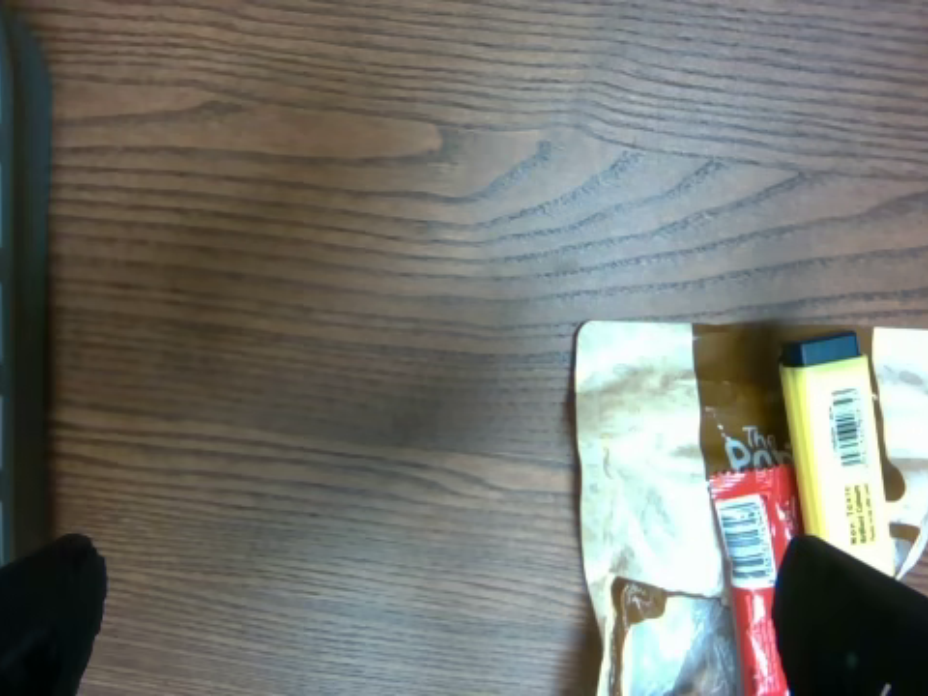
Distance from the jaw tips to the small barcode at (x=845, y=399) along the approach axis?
Approx. 4.1 inches.
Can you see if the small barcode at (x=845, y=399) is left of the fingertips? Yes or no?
no
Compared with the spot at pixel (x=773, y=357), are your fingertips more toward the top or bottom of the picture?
Bottom.
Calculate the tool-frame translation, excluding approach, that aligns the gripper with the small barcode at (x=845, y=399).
5.4 inches right, 1.2 inches down.
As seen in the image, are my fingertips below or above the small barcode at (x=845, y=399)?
Below.
